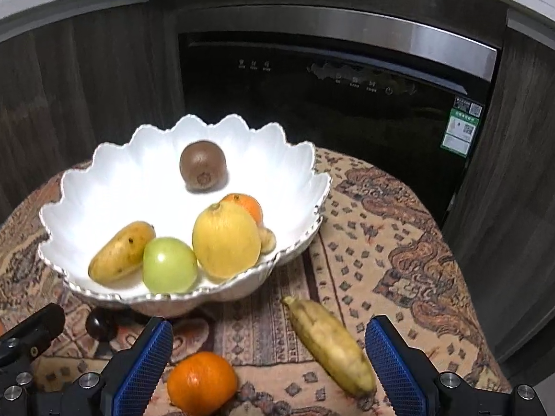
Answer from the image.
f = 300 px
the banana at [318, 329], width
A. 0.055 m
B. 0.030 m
B
